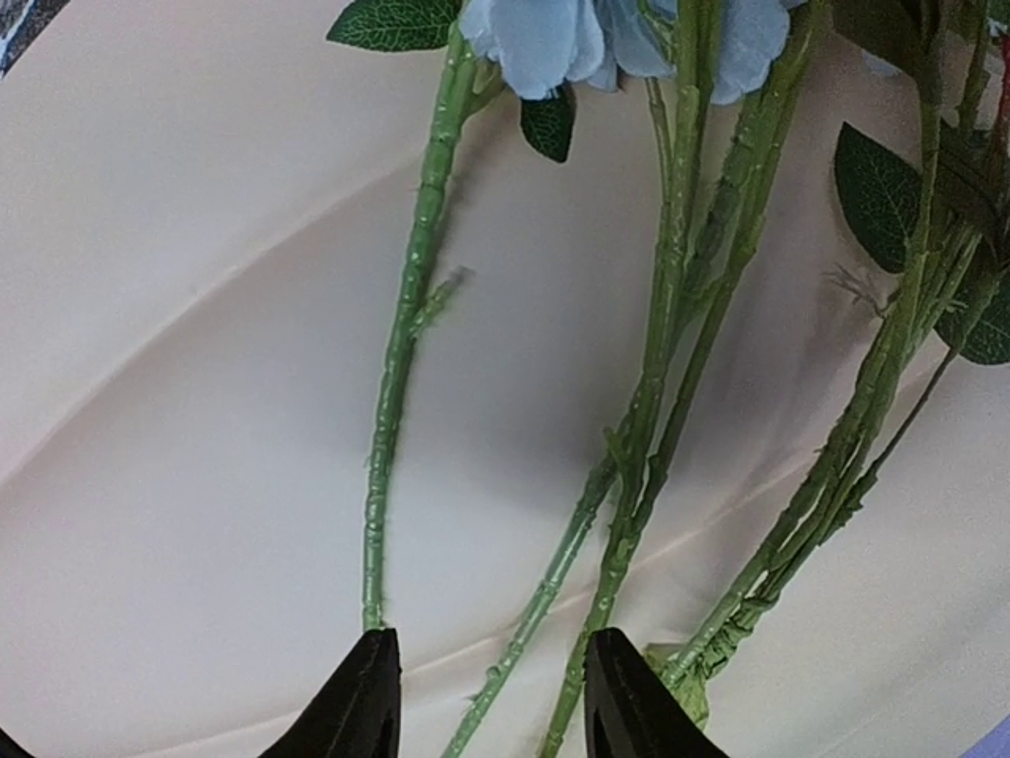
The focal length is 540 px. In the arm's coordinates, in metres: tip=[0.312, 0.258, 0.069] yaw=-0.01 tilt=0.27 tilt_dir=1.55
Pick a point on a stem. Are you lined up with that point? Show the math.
Stem: at (461, 70)
Going straight down, the gripper lands at: (492, 537)
Offset right in the image ≈ -0.006 m
Offset up in the image ≈ 0.117 m
Image right, in the arm's axes = (cos(yaw), sin(yaw)) = (cos(-0.01), sin(-0.01)) = (1.000, -0.010)
Image up, in the arm's axes = (-sin(yaw), cos(yaw)) = (0.010, 1.000)
Move = offset right × image right + offset up × image up = -0.006 × (1.000, -0.010) + 0.117 × (0.010, 1.000) = (-0.005, 0.117) m
Target = tip + move = (0.312, 0.258) + (-0.005, 0.117) = (0.307, 0.375) m
Distance to move = √((-0.005)² + 0.117²) = 0.117 m
Lined up (within 0.02 m)? 0.117 ≥ 0.02, so no
